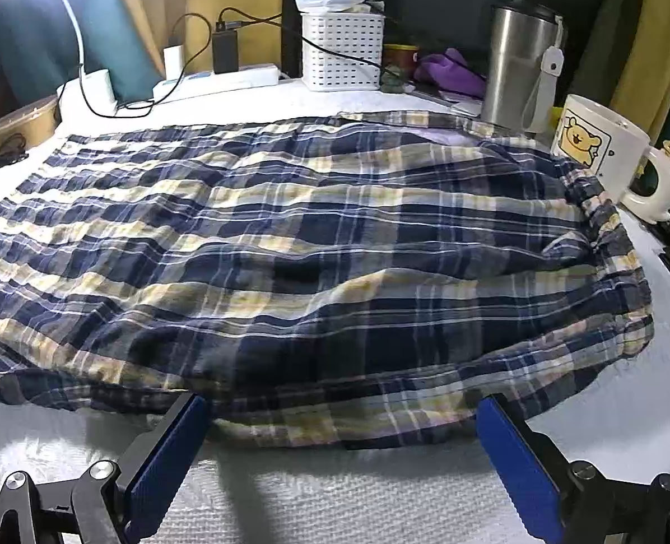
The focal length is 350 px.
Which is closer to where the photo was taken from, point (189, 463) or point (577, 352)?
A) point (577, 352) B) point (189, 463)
B
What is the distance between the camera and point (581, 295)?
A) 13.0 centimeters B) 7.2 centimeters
A
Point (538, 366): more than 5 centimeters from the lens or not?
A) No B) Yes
B
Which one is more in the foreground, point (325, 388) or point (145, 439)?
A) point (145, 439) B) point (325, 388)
A
